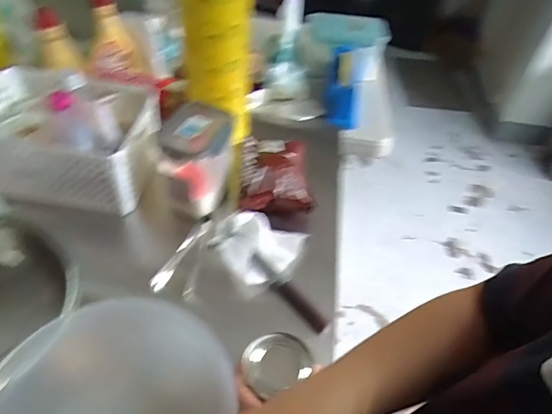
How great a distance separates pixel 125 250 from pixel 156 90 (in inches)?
11.20

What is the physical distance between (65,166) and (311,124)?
53.2 centimetres

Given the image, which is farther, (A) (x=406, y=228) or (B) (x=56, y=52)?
(A) (x=406, y=228)

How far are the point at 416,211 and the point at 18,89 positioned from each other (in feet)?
4.949

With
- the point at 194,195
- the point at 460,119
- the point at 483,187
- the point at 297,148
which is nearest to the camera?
the point at 194,195

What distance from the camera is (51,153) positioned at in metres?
0.609

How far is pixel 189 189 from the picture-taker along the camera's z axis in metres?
0.651

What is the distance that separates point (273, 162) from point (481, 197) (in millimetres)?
1509

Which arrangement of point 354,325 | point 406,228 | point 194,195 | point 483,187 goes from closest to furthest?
point 194,195, point 354,325, point 406,228, point 483,187

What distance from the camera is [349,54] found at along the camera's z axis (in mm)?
1026

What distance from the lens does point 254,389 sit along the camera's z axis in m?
0.419

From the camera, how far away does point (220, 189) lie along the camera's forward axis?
2.249 feet

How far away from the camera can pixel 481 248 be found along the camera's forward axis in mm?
1707

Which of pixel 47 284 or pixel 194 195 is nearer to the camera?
pixel 47 284

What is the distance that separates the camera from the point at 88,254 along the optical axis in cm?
74.5

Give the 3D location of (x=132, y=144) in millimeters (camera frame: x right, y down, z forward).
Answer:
(-214, -94, 623)

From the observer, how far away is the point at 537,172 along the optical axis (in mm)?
1881

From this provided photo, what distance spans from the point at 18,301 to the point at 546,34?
6.169 feet

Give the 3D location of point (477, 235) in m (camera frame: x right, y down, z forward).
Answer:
(0.844, 0.118, 1.750)

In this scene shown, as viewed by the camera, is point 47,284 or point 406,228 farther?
point 406,228

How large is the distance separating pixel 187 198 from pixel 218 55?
24.2 cm

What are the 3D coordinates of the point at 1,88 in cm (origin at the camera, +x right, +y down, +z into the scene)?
(-44.2, -19.1, 67.3)

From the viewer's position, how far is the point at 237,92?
776 millimetres
